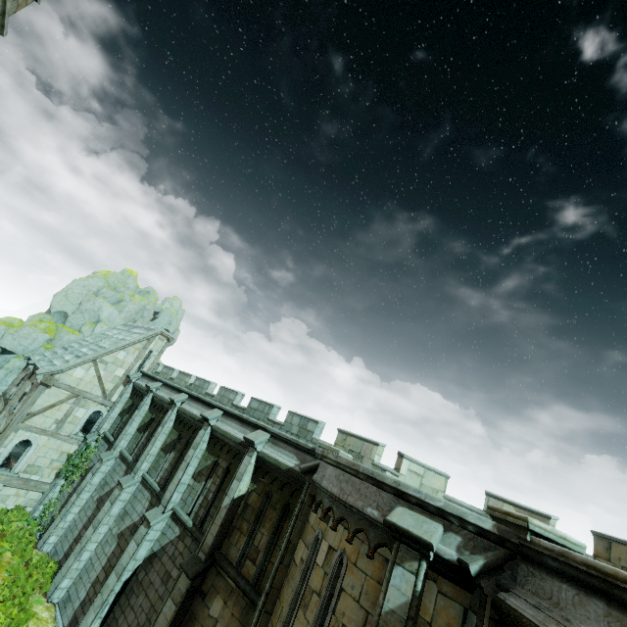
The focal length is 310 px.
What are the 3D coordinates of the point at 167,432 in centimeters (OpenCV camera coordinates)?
(-794, 645, 1700)

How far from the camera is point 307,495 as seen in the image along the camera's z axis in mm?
8586

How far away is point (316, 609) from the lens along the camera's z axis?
618 centimetres

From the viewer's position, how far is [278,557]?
8008 mm

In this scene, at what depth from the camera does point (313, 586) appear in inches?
261

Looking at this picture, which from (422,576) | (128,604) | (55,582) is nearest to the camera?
(422,576)

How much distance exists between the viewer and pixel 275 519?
35.0 ft

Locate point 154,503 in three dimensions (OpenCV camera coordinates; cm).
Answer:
(-738, 878, 1452)

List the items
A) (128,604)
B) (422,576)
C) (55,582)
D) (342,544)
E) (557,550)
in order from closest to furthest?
(557,550) → (422,576) → (342,544) → (128,604) → (55,582)

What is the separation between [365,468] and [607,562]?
943cm

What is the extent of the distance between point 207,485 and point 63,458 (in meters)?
13.7

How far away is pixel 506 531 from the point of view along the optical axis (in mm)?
4926

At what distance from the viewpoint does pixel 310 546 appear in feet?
24.1

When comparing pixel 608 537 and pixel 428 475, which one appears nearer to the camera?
pixel 608 537

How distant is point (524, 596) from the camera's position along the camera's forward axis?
14.6ft

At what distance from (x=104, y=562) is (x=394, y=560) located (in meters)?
15.1

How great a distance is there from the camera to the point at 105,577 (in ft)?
43.5

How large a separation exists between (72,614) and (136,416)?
8.84 metres

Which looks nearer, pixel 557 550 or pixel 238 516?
pixel 557 550

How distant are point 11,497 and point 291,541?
67.6 ft

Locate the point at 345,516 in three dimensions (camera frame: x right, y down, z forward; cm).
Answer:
(69, 441, 680)

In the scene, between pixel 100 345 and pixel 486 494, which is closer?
pixel 486 494

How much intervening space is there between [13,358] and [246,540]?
104 ft
